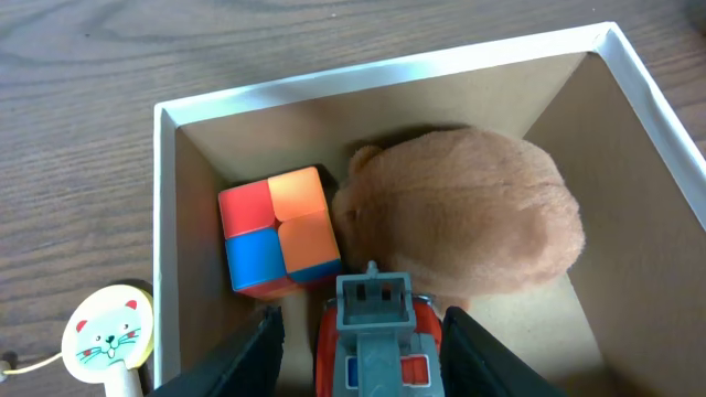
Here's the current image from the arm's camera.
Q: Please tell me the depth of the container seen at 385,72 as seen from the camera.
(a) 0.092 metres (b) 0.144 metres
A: b
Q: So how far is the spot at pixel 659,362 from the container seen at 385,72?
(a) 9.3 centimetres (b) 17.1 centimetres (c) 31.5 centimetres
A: b
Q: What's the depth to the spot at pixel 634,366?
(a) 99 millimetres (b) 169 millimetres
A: b
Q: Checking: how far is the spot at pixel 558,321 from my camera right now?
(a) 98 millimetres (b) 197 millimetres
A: b
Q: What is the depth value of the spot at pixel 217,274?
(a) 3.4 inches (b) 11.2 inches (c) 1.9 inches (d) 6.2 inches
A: d
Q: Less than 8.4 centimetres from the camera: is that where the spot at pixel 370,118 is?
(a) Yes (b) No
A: b
